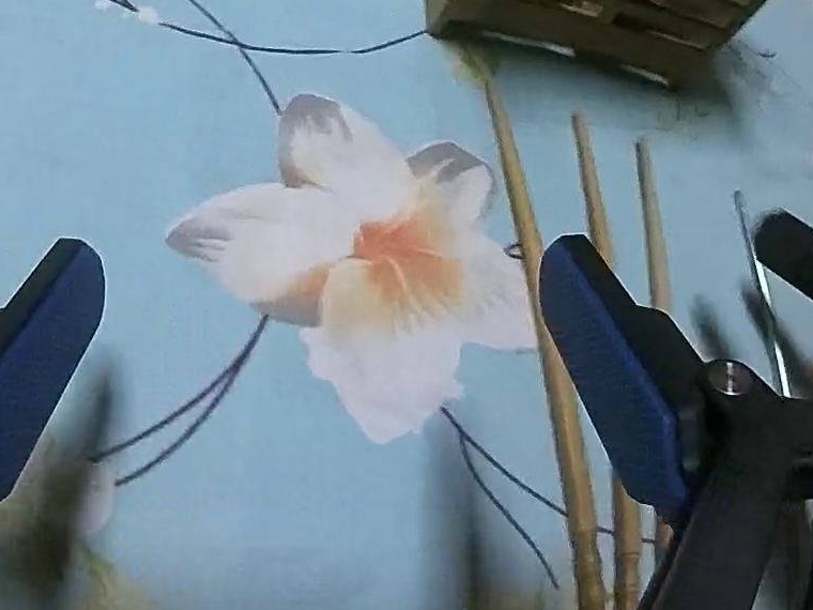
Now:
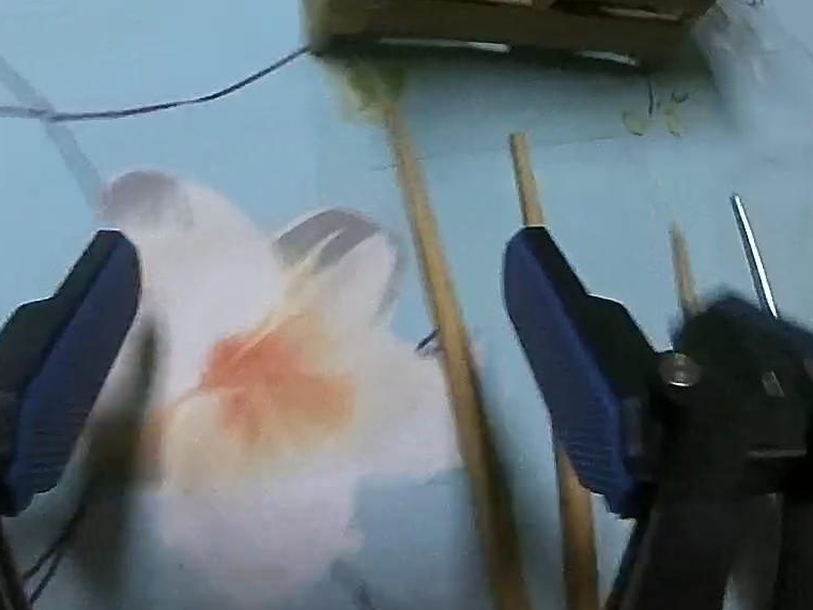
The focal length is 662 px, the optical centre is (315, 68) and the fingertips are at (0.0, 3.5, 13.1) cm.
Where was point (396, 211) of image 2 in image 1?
[493, 153]
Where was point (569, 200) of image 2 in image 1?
[614, 172]
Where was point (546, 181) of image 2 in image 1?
[598, 154]
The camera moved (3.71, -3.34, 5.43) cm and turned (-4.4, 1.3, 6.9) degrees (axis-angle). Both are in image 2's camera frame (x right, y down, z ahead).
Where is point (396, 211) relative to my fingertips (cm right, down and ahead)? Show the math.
Same point in image 1: (493, 153)
Lens distortion: small
Corrected for the turn = (493, 153) rotated by (4.4, -1.3, -6.9) degrees = (482, 81)
Parallax in y = 81 - 211 = -130 px
Pixels from centre = 81 - 68 = 13 px
Depth = (focal length * move down - pixels from centre * move ahead) / parallax = (662 * (-3.34) - 13 * 5.43) / (-130) = (-2211.08 - 70.59) / (-130) = -2281.67 / (-130) = 17.6 cm
Right of the camera = (x - centre x) * depth / focal length = (396 - 315) * 17.6 / 662 = 2.2 cm
Down from the camera = (y - centre y) * depth / focal length = (211 - 68) * 17.6 / 662 = 3.8 cm
Offset = (right, down, depth) - fingertips = (2.2, 3.8, 17.6) - (0.0, 3.5, 13.1) = (2.2, 0.3, 4.5) cm
Would the fingertips close on that exact spot? no
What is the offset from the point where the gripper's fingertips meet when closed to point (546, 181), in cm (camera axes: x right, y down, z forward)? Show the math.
Same point in image 1: (598, 154)
Lens distortion: noticeable, but triangulation still works here
Corrected for the turn = (598, 154) rotated by (4.4, -1.3, -6.9) degrees = (584, 69)
Parallax in y = 69 - 181 = -112 px
Pixels from centre = 69 - 68 = 1 px
Depth = (focal length * move down - pixels from centre * move ahead) / parallax = (662 * (-3.34) - 1 * 5.43) / (-112) = (-2211.08 - 5.43) / (-112) = -2216.51 / (-112) = 19.8 cm
Right of the camera ≈ 7.3 cm
Down from the camera ≈ 3.6 cm
Offset = (right, down, depth) - fingertips = (7.3, 3.6, 19.8) - (0.0, 3.5, 13.1) = (7.3, 0.1, 6.7) cm
Would the fingertips close on that exact spot? no
